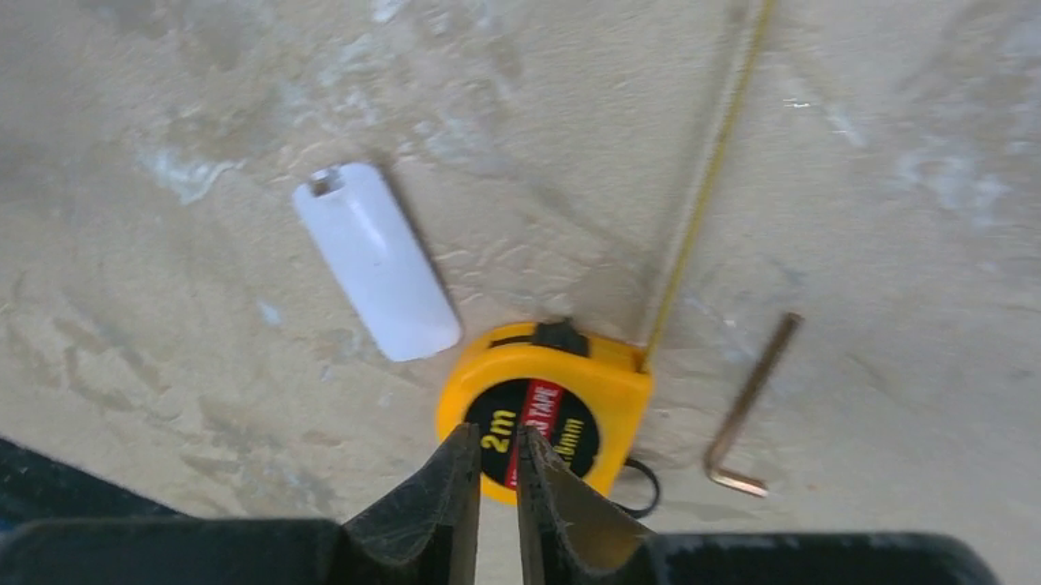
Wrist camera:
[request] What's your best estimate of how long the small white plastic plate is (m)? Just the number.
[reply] 0.061
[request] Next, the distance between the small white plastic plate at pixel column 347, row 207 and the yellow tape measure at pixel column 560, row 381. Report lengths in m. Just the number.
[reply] 0.073
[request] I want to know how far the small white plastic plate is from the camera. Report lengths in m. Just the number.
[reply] 0.157
